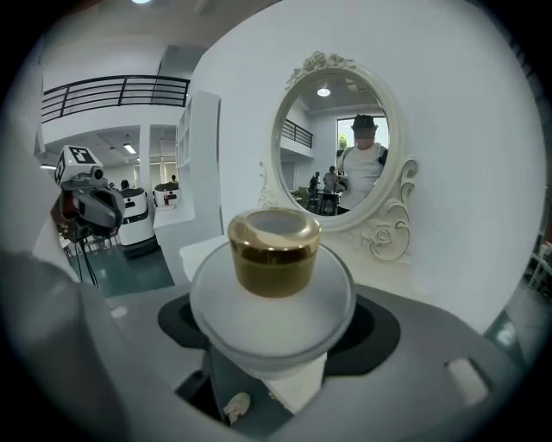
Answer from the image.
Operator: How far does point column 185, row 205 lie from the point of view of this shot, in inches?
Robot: 60.9 inches
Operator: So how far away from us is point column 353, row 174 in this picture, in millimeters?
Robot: 389 millimeters
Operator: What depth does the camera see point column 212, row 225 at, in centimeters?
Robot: 123.8 centimeters
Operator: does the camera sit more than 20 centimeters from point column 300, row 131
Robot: yes
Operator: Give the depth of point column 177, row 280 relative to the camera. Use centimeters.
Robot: 105.4 centimeters
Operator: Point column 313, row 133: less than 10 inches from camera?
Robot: no
